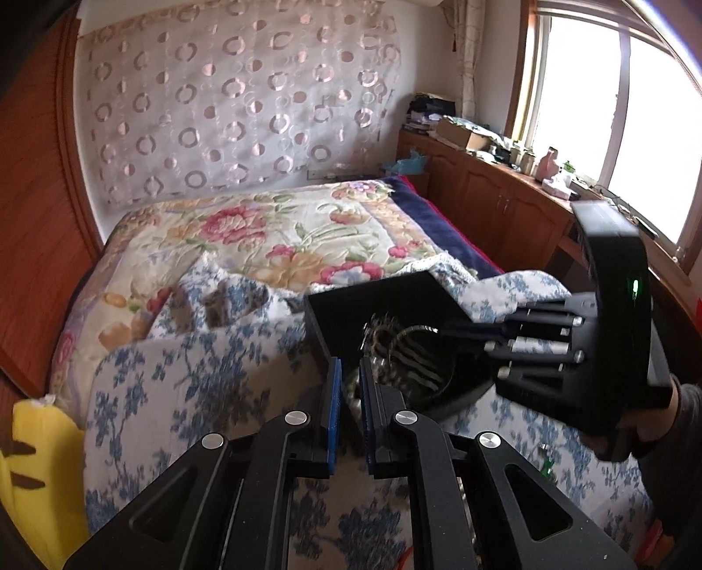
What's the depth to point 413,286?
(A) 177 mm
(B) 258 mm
B
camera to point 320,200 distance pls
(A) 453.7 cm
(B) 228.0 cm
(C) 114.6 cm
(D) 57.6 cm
C
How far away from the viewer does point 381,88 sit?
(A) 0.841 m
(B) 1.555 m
B
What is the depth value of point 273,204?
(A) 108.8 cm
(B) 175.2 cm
A
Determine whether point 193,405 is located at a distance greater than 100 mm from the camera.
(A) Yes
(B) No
A
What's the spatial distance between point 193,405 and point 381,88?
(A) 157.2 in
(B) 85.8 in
B
